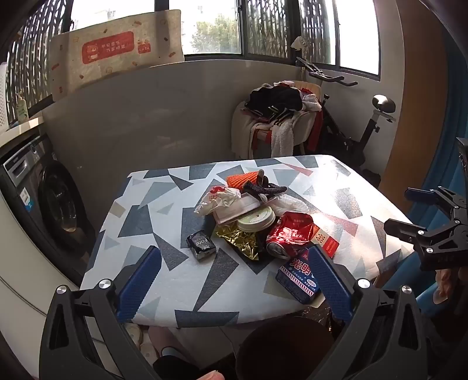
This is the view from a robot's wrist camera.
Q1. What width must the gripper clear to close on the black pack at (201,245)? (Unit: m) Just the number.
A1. 0.051

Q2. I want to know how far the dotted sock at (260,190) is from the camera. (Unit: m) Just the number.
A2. 0.411

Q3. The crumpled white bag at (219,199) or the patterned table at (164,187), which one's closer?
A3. crumpled white bag

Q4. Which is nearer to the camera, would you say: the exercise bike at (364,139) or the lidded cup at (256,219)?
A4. lidded cup

